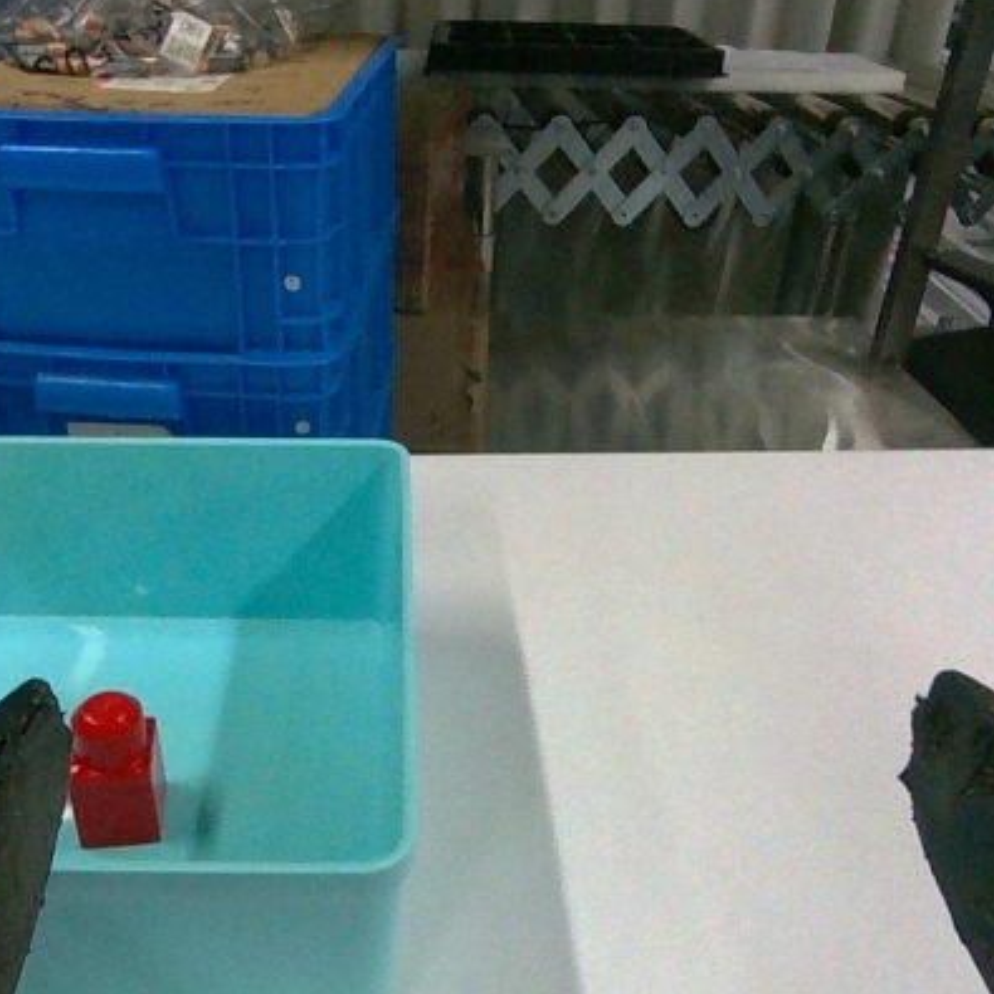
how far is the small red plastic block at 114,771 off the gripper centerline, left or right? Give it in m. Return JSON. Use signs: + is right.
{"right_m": -0.110}
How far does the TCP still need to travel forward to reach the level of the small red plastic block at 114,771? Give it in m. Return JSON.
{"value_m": 0.183}
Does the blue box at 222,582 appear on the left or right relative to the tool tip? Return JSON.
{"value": "left"}
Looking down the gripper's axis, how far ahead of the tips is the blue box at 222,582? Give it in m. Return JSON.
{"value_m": 0.322}
